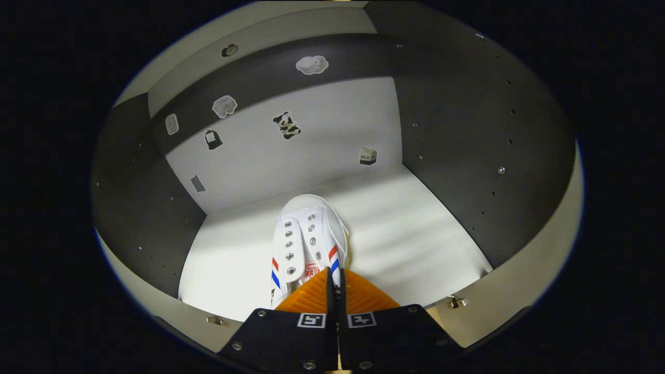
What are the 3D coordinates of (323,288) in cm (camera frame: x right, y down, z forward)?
(-0.7, 8.2, 10.4)

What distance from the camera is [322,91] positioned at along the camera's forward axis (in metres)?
0.229

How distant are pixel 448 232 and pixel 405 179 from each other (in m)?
0.148

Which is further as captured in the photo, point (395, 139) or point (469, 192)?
point (395, 139)

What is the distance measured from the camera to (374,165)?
34.1 centimetres

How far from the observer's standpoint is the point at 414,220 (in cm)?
22.0

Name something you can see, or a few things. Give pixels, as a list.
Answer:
- white shoe (306, 239)

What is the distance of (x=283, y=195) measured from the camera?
34.9 cm

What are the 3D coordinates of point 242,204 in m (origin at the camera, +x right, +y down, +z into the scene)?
(-0.218, 0.036, 0.354)

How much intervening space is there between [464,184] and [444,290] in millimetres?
147

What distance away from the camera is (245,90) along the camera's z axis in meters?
0.200

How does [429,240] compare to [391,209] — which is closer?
[429,240]

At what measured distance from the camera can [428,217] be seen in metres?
0.216

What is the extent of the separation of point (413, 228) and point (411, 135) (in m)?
0.177

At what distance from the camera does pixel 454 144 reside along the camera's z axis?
150mm

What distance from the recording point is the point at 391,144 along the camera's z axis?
1.024 ft

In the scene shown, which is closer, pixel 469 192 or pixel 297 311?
pixel 297 311

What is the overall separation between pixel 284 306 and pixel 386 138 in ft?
1.092
